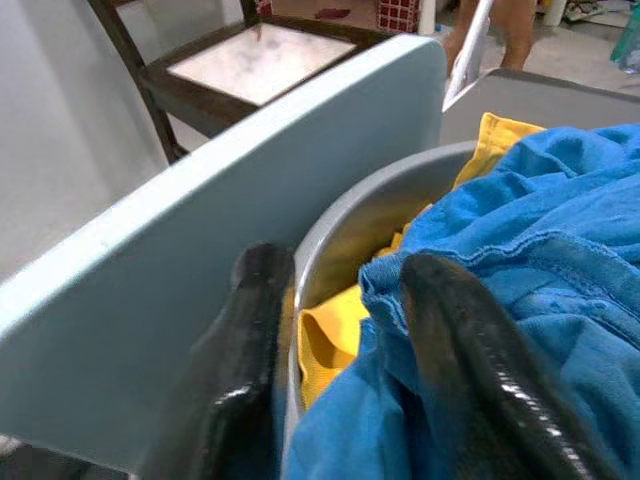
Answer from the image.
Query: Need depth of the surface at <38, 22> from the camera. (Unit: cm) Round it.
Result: The depth is 80cm.
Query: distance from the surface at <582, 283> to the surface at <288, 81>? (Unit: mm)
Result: It comes to 742mm.
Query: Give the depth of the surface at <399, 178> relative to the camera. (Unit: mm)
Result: Depth: 314mm.
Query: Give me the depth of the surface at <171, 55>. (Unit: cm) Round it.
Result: It's 87cm away.
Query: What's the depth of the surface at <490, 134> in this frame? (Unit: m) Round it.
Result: The depth is 0.30m.
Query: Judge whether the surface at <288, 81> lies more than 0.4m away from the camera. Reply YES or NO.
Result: YES
